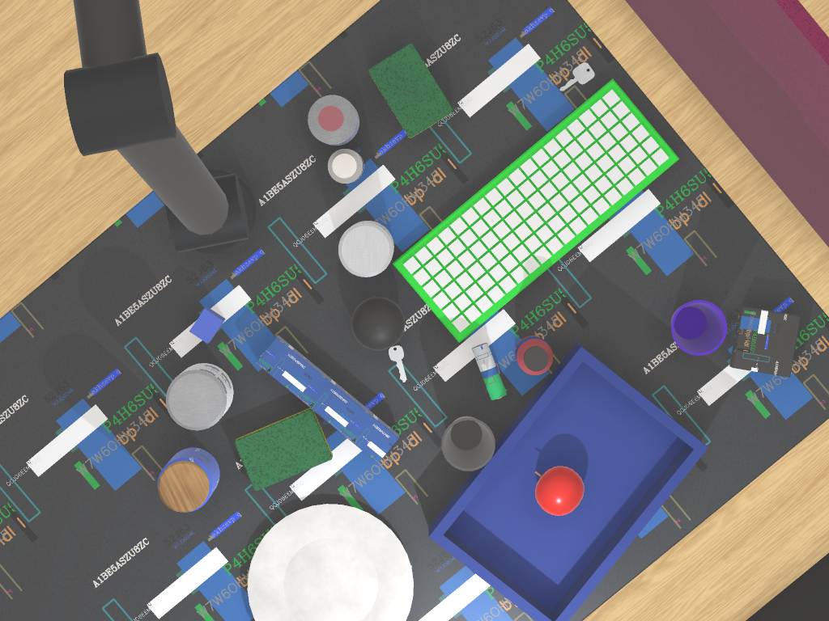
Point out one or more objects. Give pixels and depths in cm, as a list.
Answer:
- sponge (410, 90): 283.2 cm
- can (366, 248): 275.2 cm

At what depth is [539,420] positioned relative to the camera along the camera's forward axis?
2.883 metres

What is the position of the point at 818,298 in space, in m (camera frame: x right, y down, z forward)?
(0.645, -0.019, 3.655)

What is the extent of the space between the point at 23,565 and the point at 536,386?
2.253 ft

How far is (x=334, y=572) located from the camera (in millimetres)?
2894

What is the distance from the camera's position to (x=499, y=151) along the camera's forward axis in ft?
9.406

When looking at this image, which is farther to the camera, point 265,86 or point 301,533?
point 265,86

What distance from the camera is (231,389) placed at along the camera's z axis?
9.389 feet

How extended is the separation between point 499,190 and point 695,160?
249mm

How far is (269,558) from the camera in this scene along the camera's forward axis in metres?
2.885

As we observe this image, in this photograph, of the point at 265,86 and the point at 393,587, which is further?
the point at 265,86

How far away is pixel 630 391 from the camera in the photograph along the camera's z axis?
2.809 m

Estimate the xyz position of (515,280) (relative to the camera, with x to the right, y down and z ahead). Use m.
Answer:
(0.126, -0.038, 2.862)

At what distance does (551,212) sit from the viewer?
9.365 ft

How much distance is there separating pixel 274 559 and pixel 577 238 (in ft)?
1.818

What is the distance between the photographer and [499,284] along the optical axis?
9.392ft

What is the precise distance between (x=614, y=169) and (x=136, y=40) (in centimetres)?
89.6
